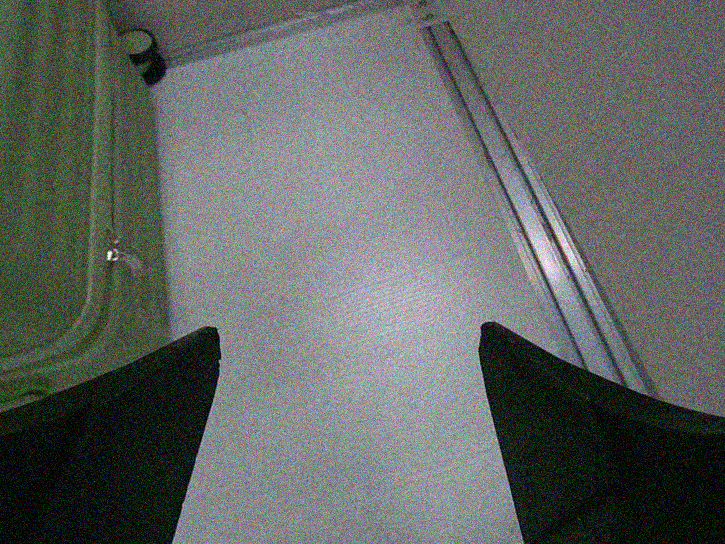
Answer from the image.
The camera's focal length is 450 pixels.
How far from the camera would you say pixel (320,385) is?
about 0.448 meters
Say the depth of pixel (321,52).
about 0.602 meters
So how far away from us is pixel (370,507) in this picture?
about 0.405 meters
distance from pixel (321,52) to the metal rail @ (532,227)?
about 0.365 meters
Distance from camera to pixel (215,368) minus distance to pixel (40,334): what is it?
about -0.181 meters
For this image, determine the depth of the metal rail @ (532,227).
about 0.489 meters
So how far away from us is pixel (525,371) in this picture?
about 0.105 meters
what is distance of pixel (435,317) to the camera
about 0.463 meters
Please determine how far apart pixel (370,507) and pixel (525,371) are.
about 0.356 meters
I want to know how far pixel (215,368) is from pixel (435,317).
about 0.342 meters
